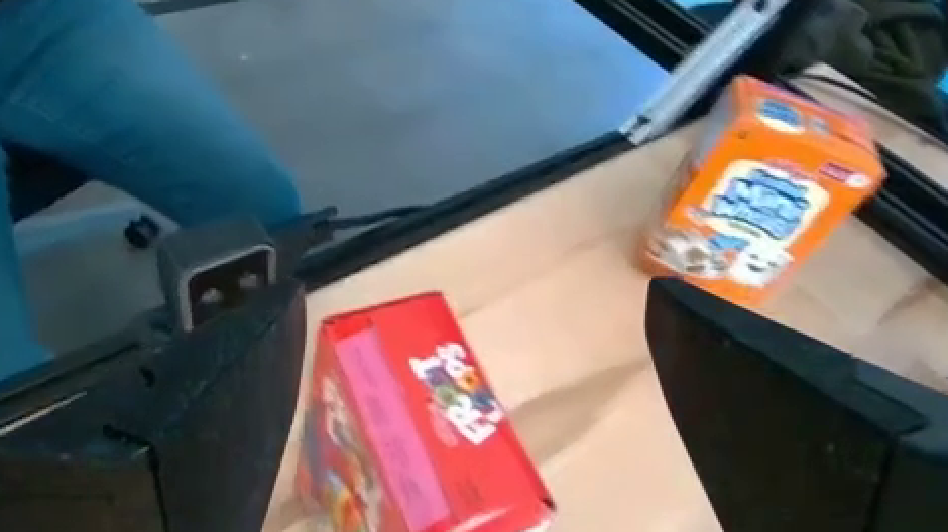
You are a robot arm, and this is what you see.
Prompt: How far do the arm's fingertips sit from the orange cereal box @ [779, 172]?
Response: 27.4cm

